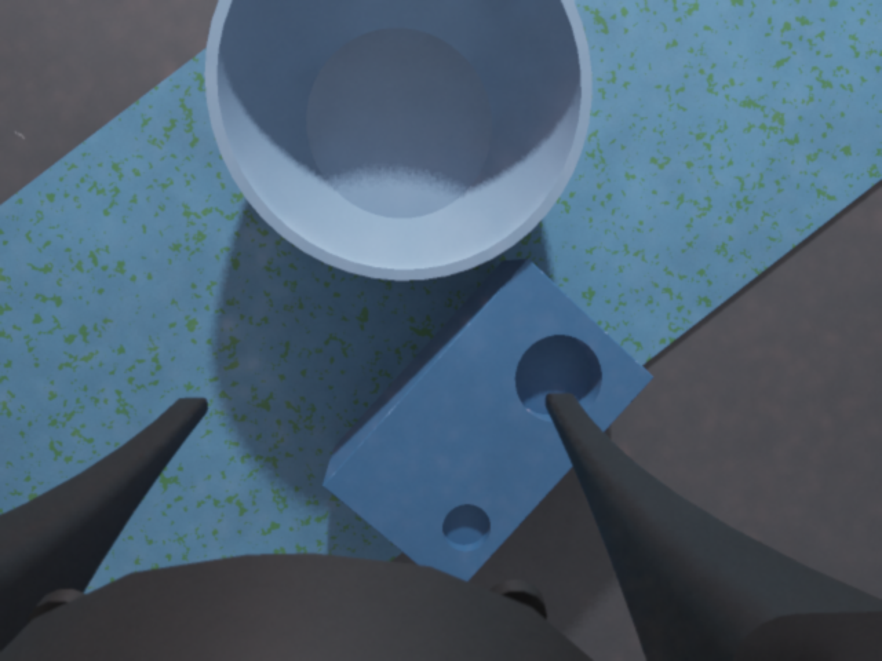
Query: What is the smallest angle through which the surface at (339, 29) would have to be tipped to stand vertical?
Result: ~38 deg
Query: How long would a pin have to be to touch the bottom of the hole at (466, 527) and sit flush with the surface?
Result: ~6 mm
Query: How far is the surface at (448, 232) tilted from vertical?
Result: ~31 deg
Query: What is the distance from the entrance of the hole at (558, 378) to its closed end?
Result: ~13 mm
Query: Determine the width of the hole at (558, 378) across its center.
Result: ~35 mm
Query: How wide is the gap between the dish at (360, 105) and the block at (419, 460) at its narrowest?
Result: ~9 mm
